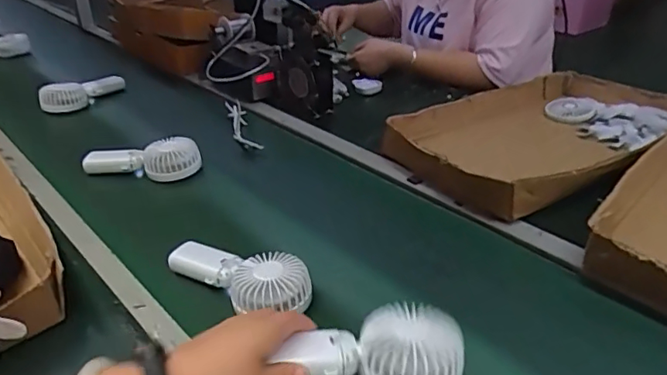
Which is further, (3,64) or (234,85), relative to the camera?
(3,64)

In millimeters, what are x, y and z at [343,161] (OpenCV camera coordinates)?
(16, -44, 926)

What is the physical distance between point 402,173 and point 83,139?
585 mm

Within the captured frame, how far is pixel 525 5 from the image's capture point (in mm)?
1139

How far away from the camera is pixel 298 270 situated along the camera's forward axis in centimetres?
60.8

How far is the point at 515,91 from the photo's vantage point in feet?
3.57

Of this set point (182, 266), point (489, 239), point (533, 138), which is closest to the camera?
point (182, 266)

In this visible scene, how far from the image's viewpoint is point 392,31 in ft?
5.07

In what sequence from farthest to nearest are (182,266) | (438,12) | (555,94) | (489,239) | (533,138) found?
(438,12) > (555,94) > (533,138) > (489,239) > (182,266)

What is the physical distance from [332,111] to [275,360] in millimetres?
709

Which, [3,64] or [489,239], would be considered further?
[3,64]

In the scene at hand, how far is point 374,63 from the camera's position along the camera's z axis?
123.5 cm

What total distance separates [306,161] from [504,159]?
0.38 m

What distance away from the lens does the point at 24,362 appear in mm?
546

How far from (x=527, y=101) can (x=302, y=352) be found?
800mm

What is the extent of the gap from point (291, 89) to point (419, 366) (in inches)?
29.39

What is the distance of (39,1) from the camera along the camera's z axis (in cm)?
163.8

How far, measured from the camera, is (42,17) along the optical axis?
1676mm

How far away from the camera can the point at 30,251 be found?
659 millimetres

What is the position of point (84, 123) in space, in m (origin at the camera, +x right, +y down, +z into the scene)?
(-0.461, -0.118, 1.015)

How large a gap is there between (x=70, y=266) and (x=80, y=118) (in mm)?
474

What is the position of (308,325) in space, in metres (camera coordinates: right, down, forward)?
(-0.022, 0.122, 0.484)

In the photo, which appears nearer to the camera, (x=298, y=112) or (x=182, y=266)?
(x=182, y=266)
